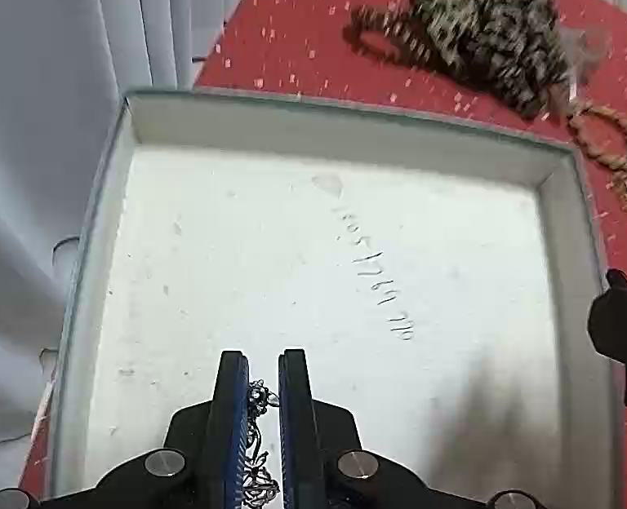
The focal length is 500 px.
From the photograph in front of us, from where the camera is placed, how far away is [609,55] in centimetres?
32.2

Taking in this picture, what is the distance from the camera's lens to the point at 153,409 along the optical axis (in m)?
0.174

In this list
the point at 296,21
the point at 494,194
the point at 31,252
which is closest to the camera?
the point at 494,194

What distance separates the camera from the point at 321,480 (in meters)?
0.080

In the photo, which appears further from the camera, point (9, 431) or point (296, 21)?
point (9, 431)

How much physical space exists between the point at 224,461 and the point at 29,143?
0.456m

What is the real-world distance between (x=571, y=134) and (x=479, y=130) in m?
0.102

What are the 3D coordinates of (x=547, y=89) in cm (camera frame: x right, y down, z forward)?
(14.0, -9.5, 26.3)

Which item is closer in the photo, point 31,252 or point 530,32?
point 530,32

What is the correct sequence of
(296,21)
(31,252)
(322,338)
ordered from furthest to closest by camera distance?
(31,252) > (296,21) > (322,338)

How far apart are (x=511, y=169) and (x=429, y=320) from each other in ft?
0.290

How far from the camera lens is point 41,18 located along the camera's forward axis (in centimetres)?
33.9

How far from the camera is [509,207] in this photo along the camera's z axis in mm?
237

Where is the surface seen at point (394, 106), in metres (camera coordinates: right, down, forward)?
(0.043, -0.077, 0.254)

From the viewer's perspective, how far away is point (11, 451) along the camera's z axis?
0.640 m

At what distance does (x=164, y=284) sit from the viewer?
0.193 m

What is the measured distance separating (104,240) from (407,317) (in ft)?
0.411

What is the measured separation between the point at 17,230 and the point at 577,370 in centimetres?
49.5

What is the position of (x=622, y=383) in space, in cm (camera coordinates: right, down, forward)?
(13.2, 5.5, 18.0)

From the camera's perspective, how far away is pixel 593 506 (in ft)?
0.554

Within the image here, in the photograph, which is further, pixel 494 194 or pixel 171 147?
pixel 494 194

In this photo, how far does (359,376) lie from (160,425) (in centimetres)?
7.8

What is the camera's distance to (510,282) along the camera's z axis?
0.221 metres
